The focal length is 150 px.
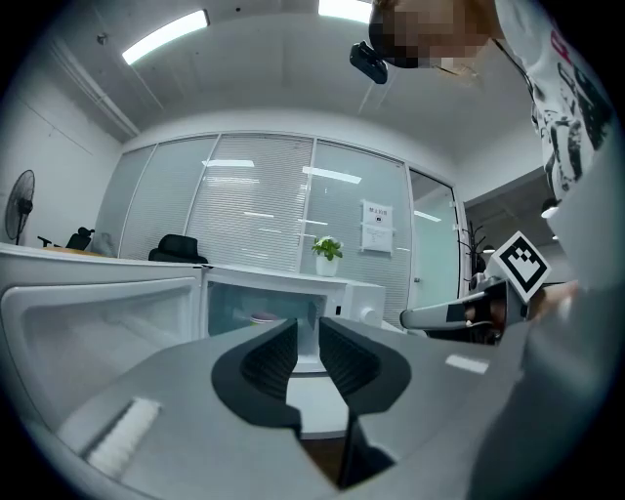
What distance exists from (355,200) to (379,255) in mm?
561

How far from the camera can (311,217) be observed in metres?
1.26

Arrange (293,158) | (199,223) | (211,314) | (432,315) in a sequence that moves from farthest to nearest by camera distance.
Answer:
1. (293,158)
2. (199,223)
3. (211,314)
4. (432,315)

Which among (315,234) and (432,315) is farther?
(315,234)

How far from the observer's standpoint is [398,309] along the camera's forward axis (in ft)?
4.10

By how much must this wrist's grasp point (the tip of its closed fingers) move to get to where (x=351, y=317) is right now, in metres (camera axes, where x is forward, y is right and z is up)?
(0.197, 0.086, -0.105)

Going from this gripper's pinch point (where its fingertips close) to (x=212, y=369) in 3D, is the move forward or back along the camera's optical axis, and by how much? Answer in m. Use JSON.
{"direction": "back", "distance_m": 0.065}

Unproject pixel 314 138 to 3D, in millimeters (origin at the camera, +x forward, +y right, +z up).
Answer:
(1362, 58, 1176)

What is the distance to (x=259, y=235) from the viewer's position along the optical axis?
1.19 m

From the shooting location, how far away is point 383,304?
1.076 ft

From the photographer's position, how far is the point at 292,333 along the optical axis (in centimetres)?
10.3

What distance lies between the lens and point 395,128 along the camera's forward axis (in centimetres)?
153.9

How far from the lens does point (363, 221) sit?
130.6 centimetres

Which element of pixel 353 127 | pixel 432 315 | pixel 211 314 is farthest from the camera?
pixel 353 127

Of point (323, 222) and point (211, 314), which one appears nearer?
point (211, 314)

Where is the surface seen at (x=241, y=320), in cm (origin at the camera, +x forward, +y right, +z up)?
(33.4, -17.3, -18.7)

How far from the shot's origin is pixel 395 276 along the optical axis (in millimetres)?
1282

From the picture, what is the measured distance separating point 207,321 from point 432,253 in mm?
2023

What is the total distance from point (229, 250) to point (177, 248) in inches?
16.93

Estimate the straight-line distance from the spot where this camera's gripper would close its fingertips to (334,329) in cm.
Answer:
2.1

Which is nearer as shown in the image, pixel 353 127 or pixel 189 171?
pixel 189 171

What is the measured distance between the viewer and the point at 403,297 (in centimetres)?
126.9

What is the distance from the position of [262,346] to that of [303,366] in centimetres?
33.5

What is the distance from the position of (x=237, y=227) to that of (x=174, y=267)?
1072 millimetres

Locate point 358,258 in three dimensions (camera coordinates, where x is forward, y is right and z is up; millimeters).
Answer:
(1262, 436, -93)

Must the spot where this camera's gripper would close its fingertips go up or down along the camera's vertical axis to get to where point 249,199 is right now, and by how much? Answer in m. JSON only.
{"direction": "up", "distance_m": 0.480}

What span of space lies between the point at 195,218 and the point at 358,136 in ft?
6.43
